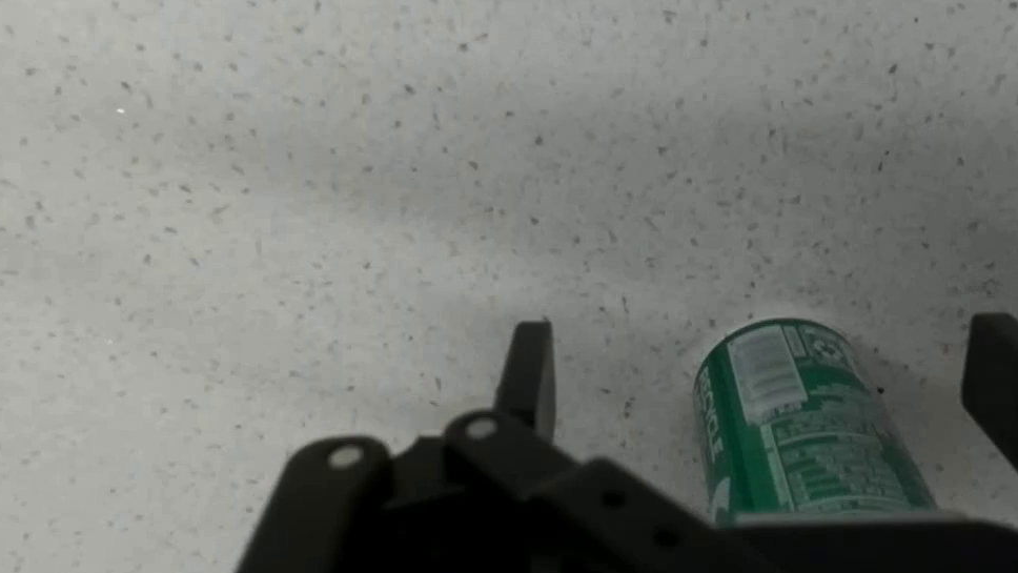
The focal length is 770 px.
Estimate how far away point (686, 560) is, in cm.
7.8
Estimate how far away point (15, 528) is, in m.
0.289
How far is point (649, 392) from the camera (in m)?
0.264
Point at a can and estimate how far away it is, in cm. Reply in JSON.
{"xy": [808, 427], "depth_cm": 19.9}
